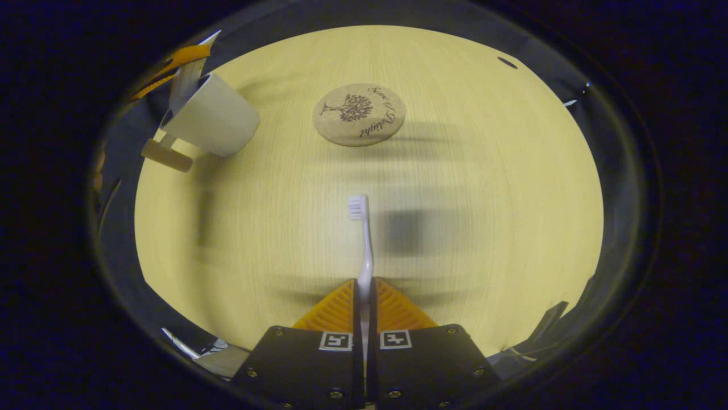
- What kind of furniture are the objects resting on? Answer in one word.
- Table
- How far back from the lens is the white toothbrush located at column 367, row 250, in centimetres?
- 14.7 centimeters.
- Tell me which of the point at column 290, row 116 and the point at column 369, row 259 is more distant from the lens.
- The point at column 290, row 116.
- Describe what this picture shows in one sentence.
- A gripper with orange fingers holds a white toothbrush over a light wooden table, with a round coaster bearing a tree design and a white cup further away.
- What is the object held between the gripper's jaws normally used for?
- Brushing teeth
